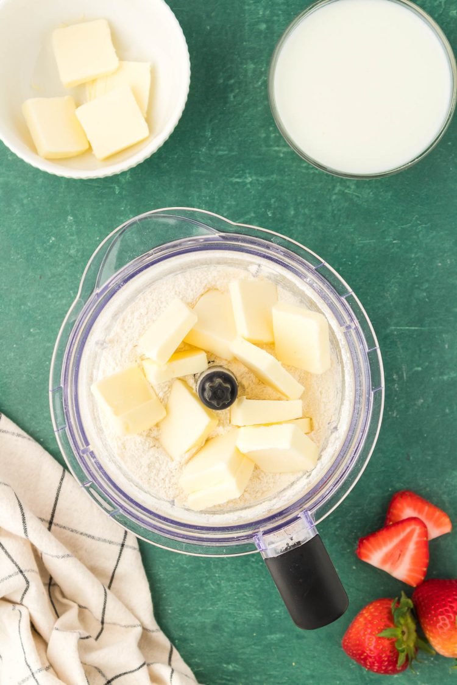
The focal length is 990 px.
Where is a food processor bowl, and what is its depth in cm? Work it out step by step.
Pixel: (258, 519)
Endpoints: (135, 218), (326, 622)
Span in the image = sqrt((326 - 135)^2 + (622 - 218)^2) = 447 px
Physical span ≈ 24.5 cm
Depth = focal length * physical span / span in the image = 990 * 24.5 / 447 = 54.3 cm
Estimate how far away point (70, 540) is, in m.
0.581
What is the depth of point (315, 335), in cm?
49.6
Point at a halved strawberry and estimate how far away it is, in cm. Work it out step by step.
Pixel: (398, 550)
Endpoints: (358, 543), (428, 555)
Span in the image = sqrt((428 - 358)^2 + (555 - 543)^2) = 71 px
Physical span ≈ 4.1 cm
Depth = focal length * physical span / span in the image = 990 * 4.1 / 71 = 57.2 cm
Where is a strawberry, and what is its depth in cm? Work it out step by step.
Pixel: (384, 636)
Endpoints: (357, 663), (412, 602)
Span in the image = sqrt((412 - 357)^2 + (663 - 602)^2) = 82 px
Physical span ≈ 4.7 cm
Depth = focal length * physical span / span in the image = 990 * 4.7 / 82 = 56.7 cm
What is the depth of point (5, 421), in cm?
57.4
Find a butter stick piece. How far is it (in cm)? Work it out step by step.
Pixel: (185, 421)
Endpoints: (178, 458), (187, 384)
Span in the image = sqrt((187 - 178)^2 + (458 - 384)^2) = 75 px
Physical span ≈ 3.9 cm
Depth = focal length * physical span / span in the image = 990 * 3.9 / 75 = 51.5 cm
